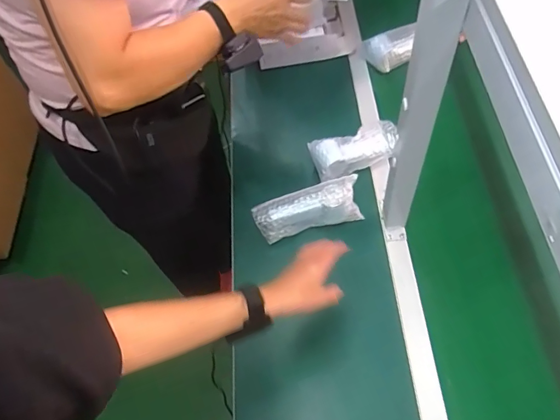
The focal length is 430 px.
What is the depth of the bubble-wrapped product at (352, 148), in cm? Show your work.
Endpoints: (313, 161), (398, 136)
Actual span ≈ 18.6 cm
Span in pixels = √((398 − 313)² + (161 − 136)²) = 89 px
Distance = focal length × actual span ÷ span in pixels = 430 × 18.6 ÷ 89 = 89.9 cm
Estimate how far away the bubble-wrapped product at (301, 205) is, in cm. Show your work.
Endpoints: (255, 224), (353, 198)
Actual span ≈ 19.8 cm
Span in pixels = √((353 − 255)² + (224 − 198)²) = 101 px
Distance = focal length × actual span ÷ span in pixels = 430 × 19.8 ÷ 101 = 84.3 cm
